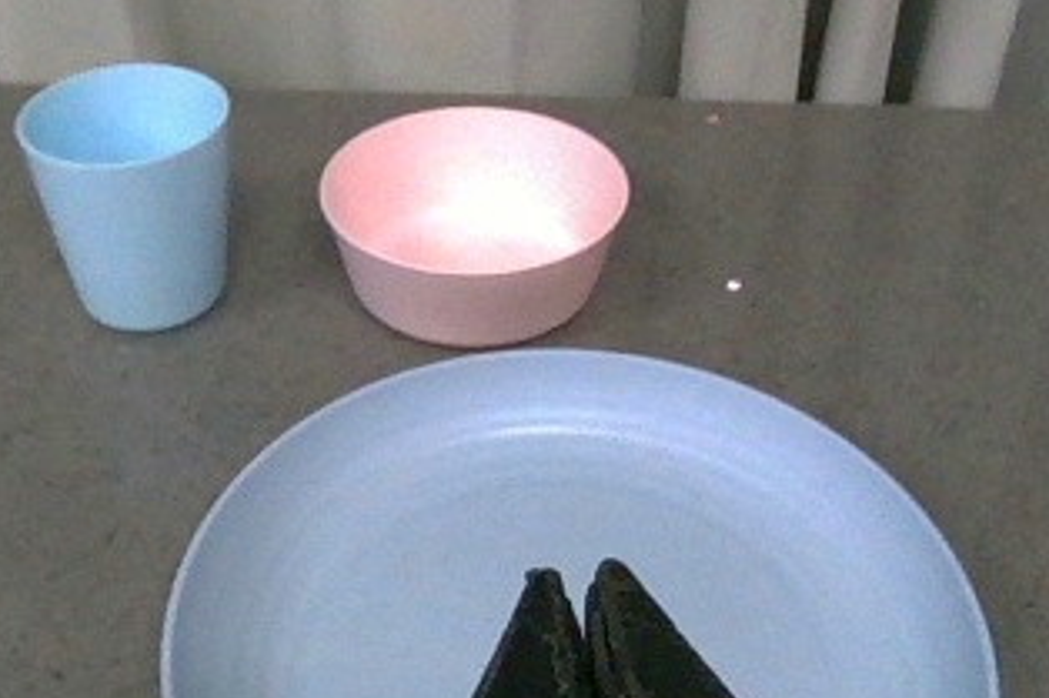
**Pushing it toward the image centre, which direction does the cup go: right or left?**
Right

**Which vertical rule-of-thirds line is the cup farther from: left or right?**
Right

